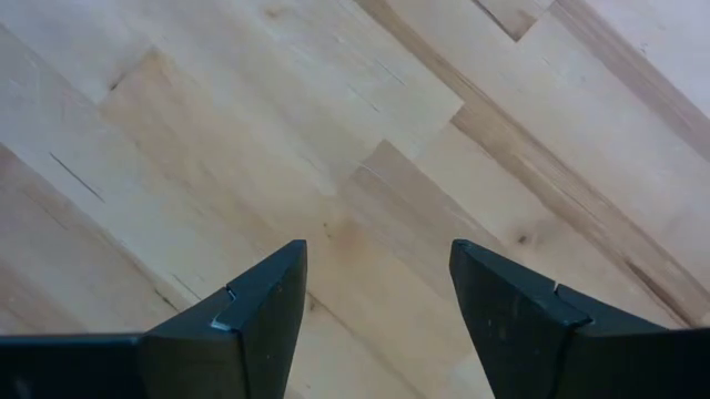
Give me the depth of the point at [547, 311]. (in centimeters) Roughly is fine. About 6 centimeters.
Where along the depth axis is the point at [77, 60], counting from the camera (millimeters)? About 187 millimeters.
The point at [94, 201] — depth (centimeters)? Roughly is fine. About 19 centimeters.
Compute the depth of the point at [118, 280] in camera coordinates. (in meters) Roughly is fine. About 0.19 meters.
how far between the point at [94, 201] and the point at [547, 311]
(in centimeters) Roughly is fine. About 21 centimeters.
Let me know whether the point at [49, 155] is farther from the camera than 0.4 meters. No.
